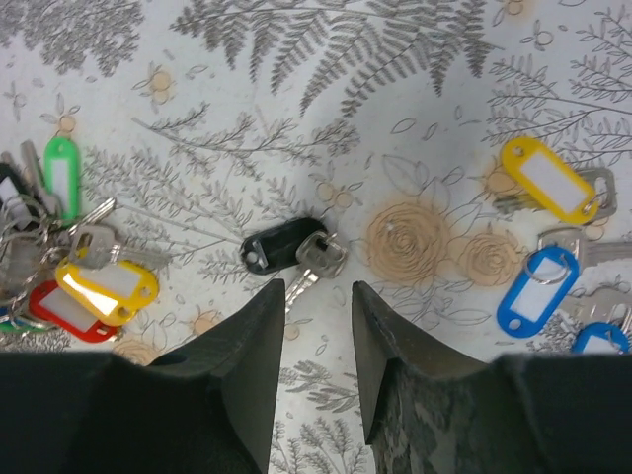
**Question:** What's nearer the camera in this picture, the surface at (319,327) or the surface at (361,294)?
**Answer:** surface at (361,294)

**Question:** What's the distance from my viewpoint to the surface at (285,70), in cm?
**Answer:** 19.1

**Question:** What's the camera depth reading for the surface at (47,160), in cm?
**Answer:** 21.3

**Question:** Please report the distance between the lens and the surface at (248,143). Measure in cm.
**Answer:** 19.8

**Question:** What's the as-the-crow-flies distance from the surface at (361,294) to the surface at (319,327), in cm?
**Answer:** 8.0

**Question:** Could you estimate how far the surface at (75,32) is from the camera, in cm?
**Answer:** 20.5

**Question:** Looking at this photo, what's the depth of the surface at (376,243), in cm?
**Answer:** 19.5

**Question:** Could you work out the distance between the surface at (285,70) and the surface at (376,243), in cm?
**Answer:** 9.7

